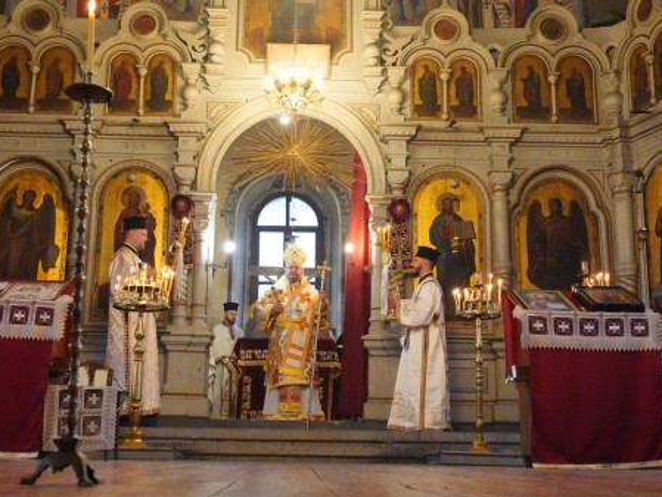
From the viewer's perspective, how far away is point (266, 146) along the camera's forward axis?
13135 millimetres

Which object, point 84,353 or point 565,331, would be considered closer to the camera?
point 565,331

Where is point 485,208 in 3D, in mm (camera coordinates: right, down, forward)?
(2067, -532, 11822)

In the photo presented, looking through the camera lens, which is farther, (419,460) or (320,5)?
(320,5)

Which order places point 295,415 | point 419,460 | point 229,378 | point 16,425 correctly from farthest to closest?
point 229,378, point 295,415, point 419,460, point 16,425

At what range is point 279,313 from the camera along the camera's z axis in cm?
1097

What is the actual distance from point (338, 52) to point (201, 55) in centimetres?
190

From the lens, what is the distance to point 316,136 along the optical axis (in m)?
12.9

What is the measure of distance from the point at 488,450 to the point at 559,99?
6020 millimetres

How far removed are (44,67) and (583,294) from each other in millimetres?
8002

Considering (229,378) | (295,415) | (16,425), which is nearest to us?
(16,425)

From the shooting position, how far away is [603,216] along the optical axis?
1174cm

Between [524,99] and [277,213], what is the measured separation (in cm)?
627

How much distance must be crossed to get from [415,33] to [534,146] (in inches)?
90.0

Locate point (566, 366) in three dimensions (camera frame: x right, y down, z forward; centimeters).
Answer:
(195, 97, 733)

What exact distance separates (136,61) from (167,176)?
170cm

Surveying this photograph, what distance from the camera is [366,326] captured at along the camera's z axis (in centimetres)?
1162

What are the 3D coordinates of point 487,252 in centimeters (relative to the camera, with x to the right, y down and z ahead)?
(206, 6, 1167)

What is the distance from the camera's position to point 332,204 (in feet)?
55.4

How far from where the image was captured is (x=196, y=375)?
11064 millimetres

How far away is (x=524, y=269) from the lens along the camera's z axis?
11.7 meters

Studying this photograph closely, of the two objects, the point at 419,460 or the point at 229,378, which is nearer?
the point at 419,460

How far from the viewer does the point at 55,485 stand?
374 centimetres
